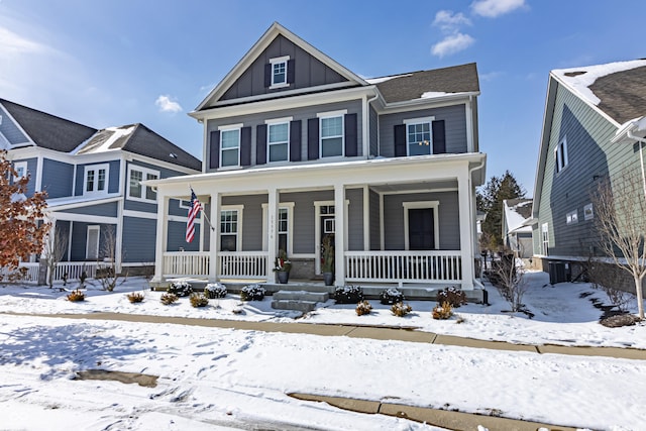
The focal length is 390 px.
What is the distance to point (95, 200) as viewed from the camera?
17594mm

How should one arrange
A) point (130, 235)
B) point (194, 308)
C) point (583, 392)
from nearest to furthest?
point (583, 392) → point (194, 308) → point (130, 235)

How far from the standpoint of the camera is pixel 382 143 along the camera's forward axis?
14180 millimetres

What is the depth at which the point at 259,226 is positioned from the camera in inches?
567

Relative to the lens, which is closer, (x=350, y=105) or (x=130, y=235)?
(x=350, y=105)

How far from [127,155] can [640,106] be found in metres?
20.0

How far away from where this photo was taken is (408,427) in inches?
141

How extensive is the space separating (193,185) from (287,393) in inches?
375

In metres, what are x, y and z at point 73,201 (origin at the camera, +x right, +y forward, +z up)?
(-11.18, 17.25, 0.63)

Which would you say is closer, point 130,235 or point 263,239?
point 263,239

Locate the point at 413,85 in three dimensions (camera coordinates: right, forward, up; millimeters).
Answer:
(3570, 15227, 5146)

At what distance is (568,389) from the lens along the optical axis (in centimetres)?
436

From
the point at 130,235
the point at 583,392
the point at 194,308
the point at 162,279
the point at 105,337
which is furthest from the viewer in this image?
the point at 130,235

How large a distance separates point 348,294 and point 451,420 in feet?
20.8

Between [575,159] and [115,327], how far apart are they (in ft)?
51.2

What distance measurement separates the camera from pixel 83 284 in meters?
14.6

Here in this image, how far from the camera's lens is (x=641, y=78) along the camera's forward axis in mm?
11742

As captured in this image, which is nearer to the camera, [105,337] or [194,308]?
[105,337]

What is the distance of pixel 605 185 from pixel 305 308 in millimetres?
9103

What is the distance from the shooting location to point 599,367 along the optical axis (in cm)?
506

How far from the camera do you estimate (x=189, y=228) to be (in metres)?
11.4

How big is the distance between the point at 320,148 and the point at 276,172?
2.61 metres

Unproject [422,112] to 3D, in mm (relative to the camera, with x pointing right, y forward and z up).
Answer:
(3548, 13750, 3674)
